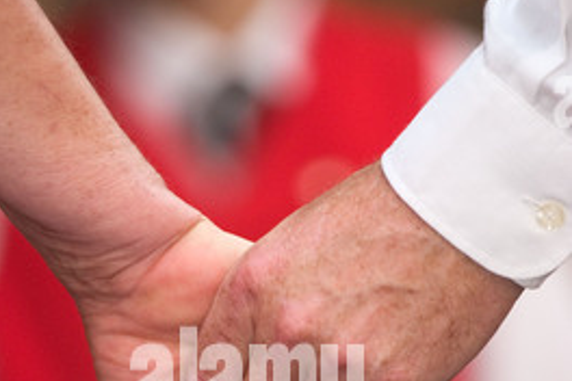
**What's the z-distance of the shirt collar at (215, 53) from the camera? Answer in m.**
2.325m.

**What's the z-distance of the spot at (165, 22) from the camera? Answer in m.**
2.319m.

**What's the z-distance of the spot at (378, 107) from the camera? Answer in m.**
2.288m.

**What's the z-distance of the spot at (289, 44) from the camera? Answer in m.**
2.319m.

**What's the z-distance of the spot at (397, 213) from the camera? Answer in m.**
1.854m.

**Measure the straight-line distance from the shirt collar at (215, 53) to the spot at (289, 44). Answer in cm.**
6.3cm.

